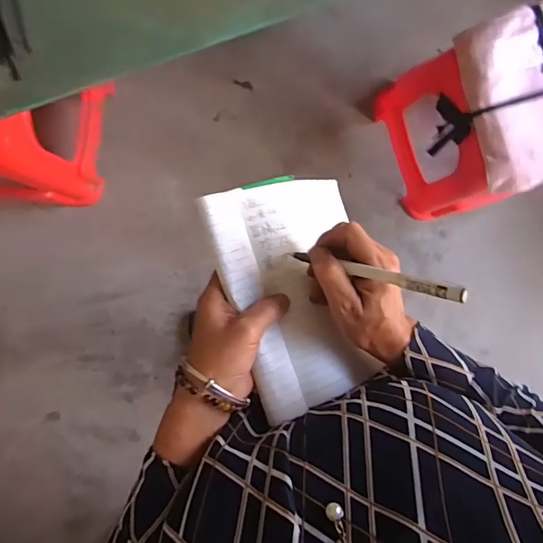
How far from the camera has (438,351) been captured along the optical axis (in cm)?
40.9

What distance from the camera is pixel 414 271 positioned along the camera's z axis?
1.487 m

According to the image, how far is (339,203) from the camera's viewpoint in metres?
0.490

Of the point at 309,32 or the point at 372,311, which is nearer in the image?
the point at 372,311

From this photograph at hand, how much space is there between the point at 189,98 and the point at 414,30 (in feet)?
2.194

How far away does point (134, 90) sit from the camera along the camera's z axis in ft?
4.370

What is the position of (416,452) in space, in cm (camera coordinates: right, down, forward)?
(9.1, 11.4, 28.9)

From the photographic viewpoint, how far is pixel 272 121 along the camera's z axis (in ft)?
4.664

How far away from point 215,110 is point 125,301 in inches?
25.18

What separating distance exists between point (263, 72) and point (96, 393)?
1.153 metres

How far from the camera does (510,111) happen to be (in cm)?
91.7

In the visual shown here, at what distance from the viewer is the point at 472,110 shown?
36.97 inches

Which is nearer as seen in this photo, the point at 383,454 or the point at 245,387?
the point at 383,454

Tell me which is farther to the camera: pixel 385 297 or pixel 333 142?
pixel 333 142

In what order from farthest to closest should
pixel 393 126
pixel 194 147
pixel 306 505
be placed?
pixel 194 147, pixel 393 126, pixel 306 505

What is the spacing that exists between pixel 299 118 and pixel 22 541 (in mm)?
1648

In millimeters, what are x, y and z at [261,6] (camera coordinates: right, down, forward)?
(-16, -422, 777)

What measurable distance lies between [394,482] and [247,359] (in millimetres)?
139

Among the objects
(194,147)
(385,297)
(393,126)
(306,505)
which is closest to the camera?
(306,505)

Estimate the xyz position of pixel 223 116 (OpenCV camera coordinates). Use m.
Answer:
(-0.136, -0.447, 1.402)

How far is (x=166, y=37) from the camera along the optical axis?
0.760m

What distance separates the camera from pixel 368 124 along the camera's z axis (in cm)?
138.7

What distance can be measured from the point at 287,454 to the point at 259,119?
1239mm
